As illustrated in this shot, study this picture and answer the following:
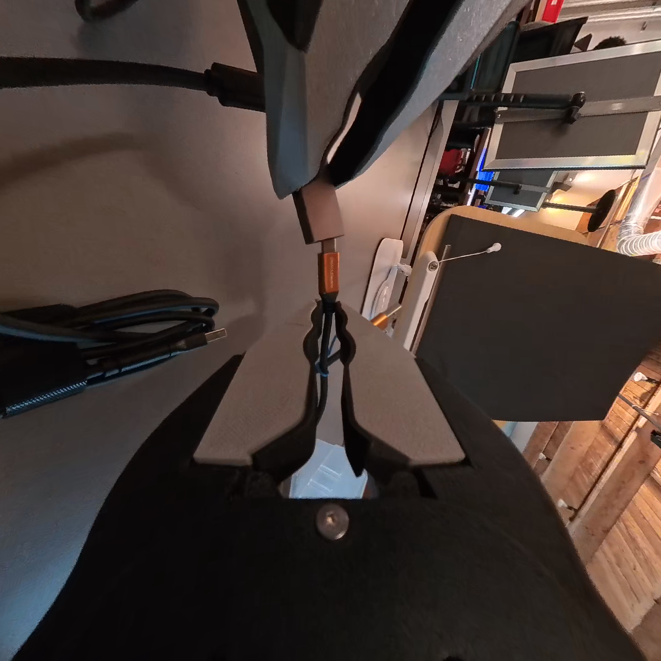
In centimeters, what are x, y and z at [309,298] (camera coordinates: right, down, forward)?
(-2.1, -3.3, 28.2)

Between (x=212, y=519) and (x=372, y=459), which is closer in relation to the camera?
(x=212, y=519)

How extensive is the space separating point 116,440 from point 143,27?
17.8 cm

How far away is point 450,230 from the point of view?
0.34 metres

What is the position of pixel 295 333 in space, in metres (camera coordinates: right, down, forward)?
(-0.013, 0.001, 0.107)

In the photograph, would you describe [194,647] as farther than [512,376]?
No

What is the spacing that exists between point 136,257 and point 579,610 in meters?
0.17

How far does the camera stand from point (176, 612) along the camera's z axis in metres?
0.04

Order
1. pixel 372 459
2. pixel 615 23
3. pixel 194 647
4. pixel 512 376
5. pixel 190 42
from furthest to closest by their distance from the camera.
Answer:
pixel 615 23
pixel 512 376
pixel 190 42
pixel 372 459
pixel 194 647

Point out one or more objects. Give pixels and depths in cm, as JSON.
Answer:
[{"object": "hub", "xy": [320, 218], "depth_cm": 12.5}, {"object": "orange USB-C plug", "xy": [329, 273], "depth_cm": 14.0}]

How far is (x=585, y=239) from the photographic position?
362 millimetres

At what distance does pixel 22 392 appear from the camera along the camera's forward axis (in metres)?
0.08

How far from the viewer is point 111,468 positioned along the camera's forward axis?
146 mm

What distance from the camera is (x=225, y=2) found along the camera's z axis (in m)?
0.12

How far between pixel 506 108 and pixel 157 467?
95.4 centimetres

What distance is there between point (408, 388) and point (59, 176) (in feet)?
0.44

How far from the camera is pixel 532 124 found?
2.139 ft

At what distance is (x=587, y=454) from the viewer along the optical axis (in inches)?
171.50
